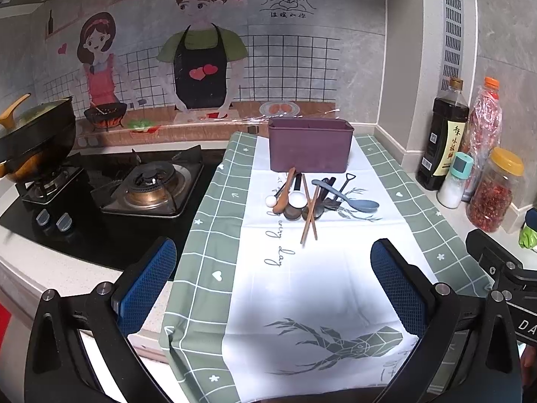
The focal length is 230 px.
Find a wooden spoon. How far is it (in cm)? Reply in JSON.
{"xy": [282, 202], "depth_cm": 42.4}
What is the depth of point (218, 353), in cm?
19.1
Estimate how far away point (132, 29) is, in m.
0.515
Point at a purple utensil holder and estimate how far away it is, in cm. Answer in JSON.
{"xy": [303, 144], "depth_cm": 49.7}
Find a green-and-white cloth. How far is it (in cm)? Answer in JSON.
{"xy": [264, 317], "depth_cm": 23.8}
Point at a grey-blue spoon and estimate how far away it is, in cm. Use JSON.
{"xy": [362, 205], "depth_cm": 41.8}
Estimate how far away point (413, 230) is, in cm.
35.0
